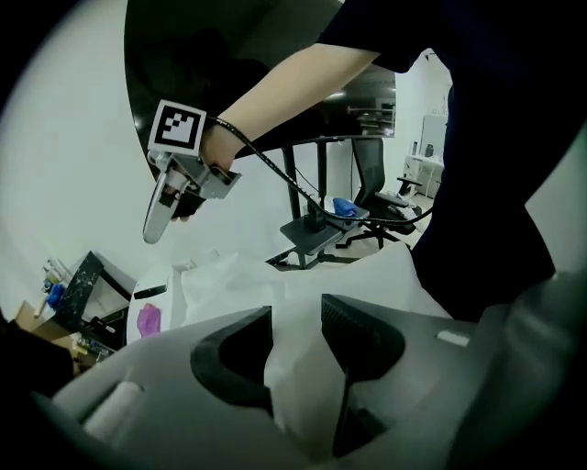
What is the true 3D distance from pixel (393, 161) to pixel (276, 251)? Answer in centimeters. Answer: 179.2
What distance is pixel (249, 207) from the camera at? Answer in centimeters. Answer: 88.3
How far off is pixel (276, 251) from whoever took this picture? Answer in centimeters. Answer: 118.8
dist pixel (236, 114) to pixel (322, 255)? Answer in centimeters. Answer: 108.8
Give an estimate of the distance between pixel (203, 193) and pixel (249, 207). Answer in centimeters. Answer: 71.5
depth from camera for pixel (203, 193)
Answer in centimeters. Answer: 19.2
